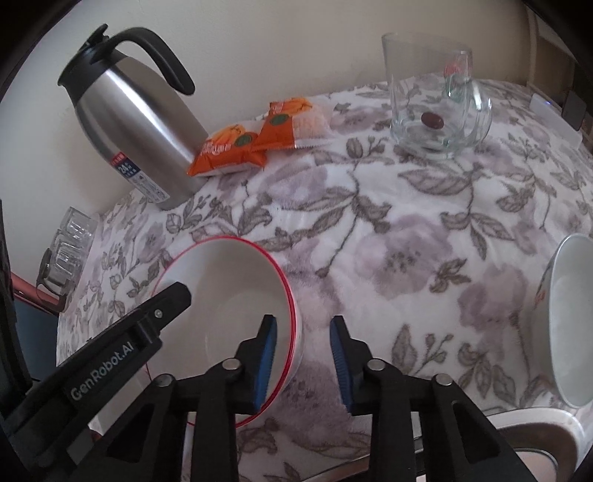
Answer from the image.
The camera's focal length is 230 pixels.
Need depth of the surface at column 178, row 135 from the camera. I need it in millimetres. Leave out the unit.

211

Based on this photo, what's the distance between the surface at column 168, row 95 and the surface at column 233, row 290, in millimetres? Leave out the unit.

237

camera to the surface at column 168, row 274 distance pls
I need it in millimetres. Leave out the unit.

139

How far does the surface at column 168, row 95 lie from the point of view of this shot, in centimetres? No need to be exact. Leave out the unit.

18

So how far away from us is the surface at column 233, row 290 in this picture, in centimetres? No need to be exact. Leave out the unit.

17

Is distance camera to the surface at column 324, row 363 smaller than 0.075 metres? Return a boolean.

False

